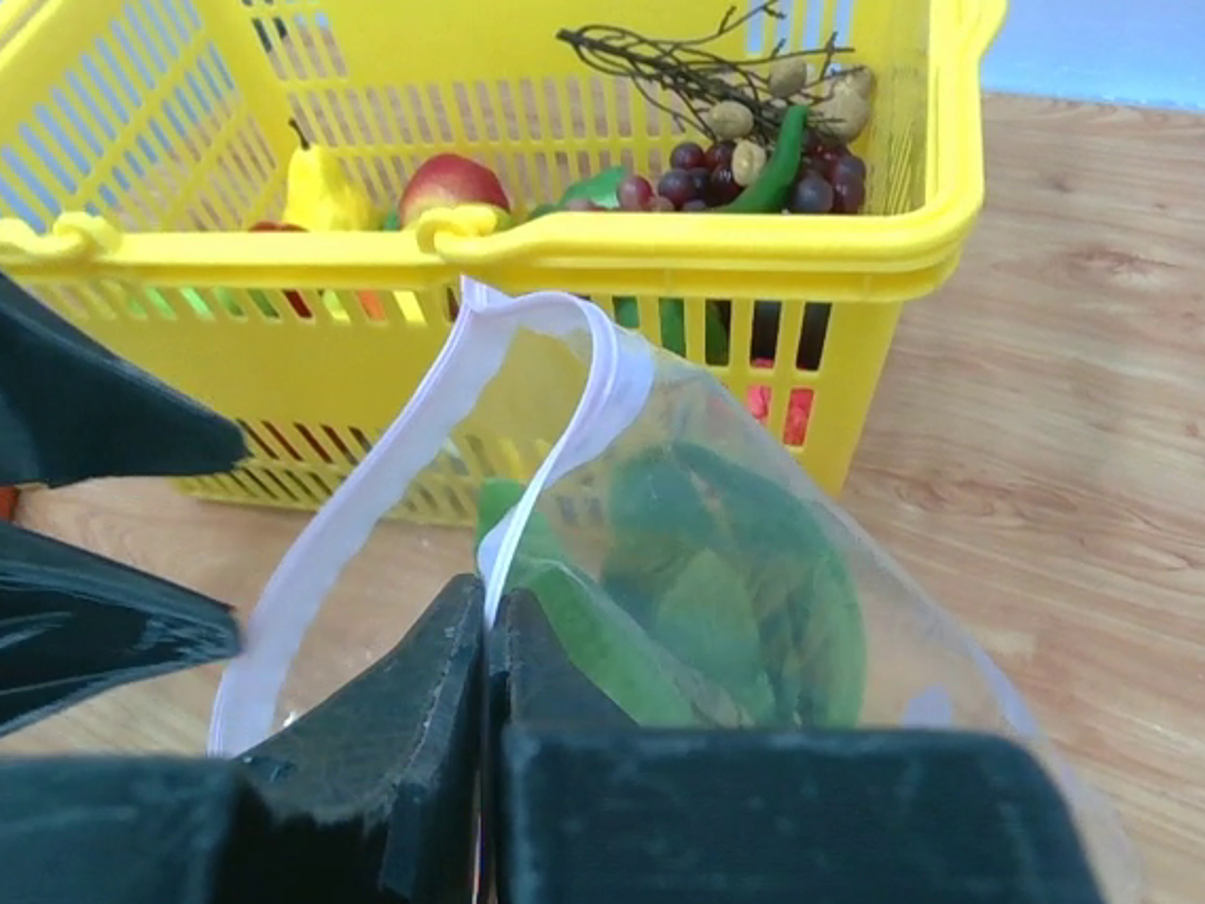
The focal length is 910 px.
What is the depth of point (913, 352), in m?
0.515
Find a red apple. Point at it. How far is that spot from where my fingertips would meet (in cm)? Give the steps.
Where the fingertips would meet: pixel (490, 601), depth: about 14.9 cm
Red apple: pixel (452, 183), depth: about 57.0 cm
Forward = object depth - fingertip depth = 57.0 - 14.9 = 42.1 cm
Right of the fingertips: about -4.1 cm
Down from the fingertips: about -21.1 cm
Distance = sqrt(forward^2 + right^2 + down^2) = sqrt(42.1^2 + (-4.1)^2 + (-21.1)^2) = 47.3 cm
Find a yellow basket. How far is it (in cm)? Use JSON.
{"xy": [96, 140], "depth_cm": 49.0}
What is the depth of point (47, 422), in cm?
23.9
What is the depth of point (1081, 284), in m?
0.518
